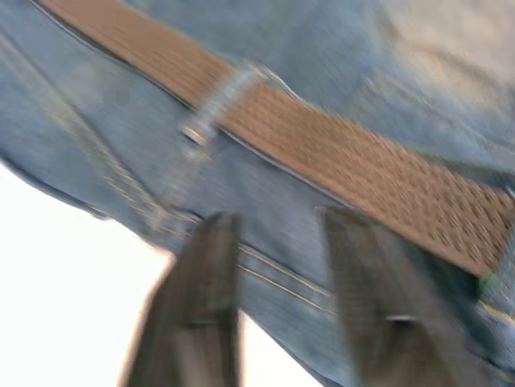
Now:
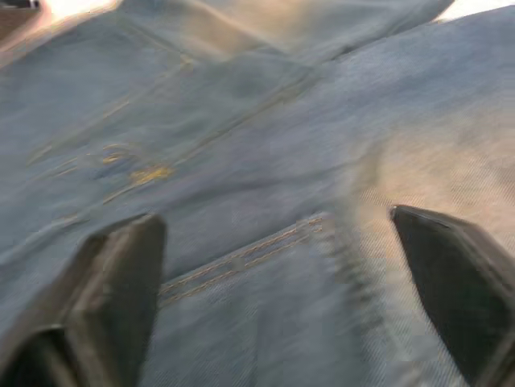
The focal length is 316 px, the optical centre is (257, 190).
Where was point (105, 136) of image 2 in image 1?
out of view
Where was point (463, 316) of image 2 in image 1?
on the gripper
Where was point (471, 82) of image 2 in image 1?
out of view
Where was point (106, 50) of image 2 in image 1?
out of view
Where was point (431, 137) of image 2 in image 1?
out of view
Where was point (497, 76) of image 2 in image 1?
out of view
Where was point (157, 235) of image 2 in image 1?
on the gripper
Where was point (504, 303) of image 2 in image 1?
on the gripper
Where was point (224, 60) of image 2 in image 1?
out of view
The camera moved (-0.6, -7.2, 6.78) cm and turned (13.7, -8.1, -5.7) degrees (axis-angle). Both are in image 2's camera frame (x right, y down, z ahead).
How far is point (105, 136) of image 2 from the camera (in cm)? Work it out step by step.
Same point in image 1: out of view, so can't triangulate
Depth: about 21.5 cm
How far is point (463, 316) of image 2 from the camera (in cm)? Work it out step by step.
Same point in image 1: it moves with the camera, so can't triangulate
Depth: about 6.8 cm
